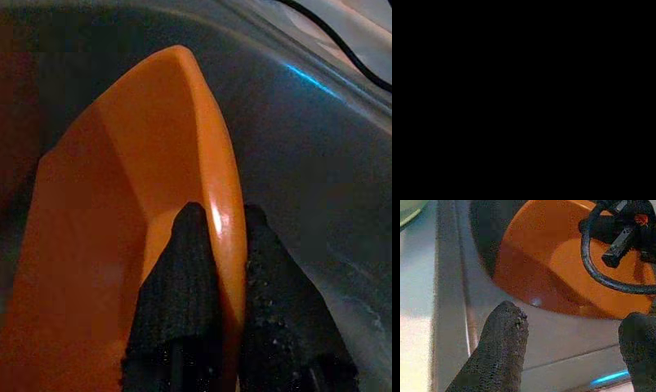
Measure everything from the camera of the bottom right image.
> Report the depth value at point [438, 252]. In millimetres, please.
Point [438, 252] sits about 248 millimetres away.
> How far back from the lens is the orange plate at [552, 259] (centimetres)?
That's 30.8 centimetres.
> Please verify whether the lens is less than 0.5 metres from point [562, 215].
Yes.
